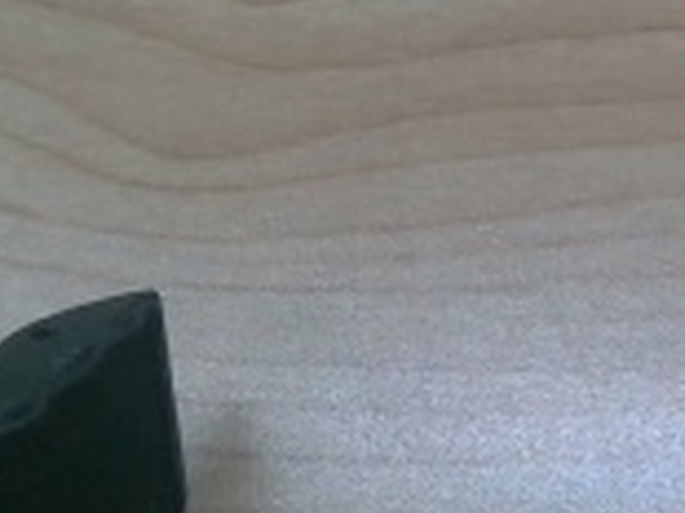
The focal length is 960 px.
Query: Tell me the distance from the camera to pixel (488, 218). [metres] Leave out the unit.
Result: 0.121
Query: How far from pixel (417, 271) is pixel (572, 46) (metres)? Leave out the unit.
Result: 0.040
Query: Checking: how far is pixel (227, 6) from pixel (488, 218) (metres)? Leave out the unit.
Result: 0.052
